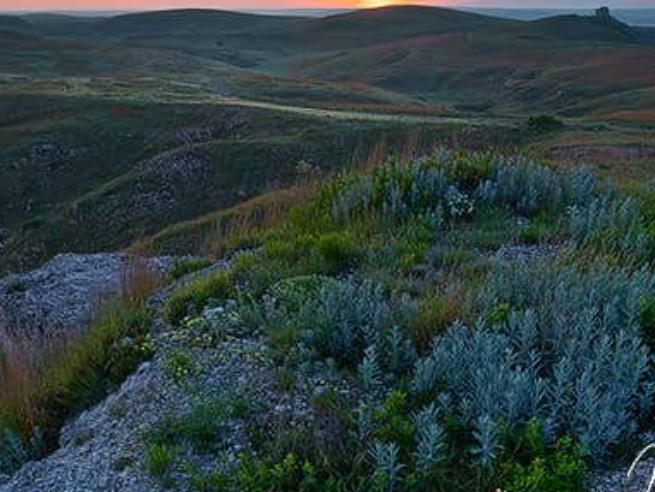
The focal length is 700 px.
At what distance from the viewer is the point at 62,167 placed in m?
36.6

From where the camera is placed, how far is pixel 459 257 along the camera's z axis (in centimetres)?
711

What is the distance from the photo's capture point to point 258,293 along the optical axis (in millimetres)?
6719

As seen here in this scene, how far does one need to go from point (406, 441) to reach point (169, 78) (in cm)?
6325

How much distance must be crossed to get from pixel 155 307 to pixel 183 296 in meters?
0.55

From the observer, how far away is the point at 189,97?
46430 millimetres

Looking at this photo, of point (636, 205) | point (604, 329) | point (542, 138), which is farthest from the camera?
point (542, 138)

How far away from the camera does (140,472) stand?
15.1ft

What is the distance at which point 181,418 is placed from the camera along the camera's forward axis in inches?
190

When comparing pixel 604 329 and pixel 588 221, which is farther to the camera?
pixel 588 221

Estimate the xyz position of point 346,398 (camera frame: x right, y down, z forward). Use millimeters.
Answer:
(134, 1069, 4850)

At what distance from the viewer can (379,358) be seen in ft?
17.1

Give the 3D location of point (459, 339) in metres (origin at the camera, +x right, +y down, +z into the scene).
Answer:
(0.91, 0.64, 4.74)

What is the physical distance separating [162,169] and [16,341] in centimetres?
2166

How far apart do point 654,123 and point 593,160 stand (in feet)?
64.0

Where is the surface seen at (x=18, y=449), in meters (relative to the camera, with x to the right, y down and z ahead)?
(-2.42, 1.60, 5.50)

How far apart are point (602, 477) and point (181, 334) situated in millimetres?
3543

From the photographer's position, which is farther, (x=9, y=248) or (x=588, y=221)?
(x=9, y=248)

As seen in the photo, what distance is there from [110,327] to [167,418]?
77.8 inches

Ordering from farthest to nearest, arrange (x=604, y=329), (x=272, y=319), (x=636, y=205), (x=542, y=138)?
(x=542, y=138), (x=636, y=205), (x=272, y=319), (x=604, y=329)

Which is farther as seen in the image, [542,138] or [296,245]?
[542,138]

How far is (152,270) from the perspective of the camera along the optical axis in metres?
8.79

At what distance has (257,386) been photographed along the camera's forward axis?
16.6 ft
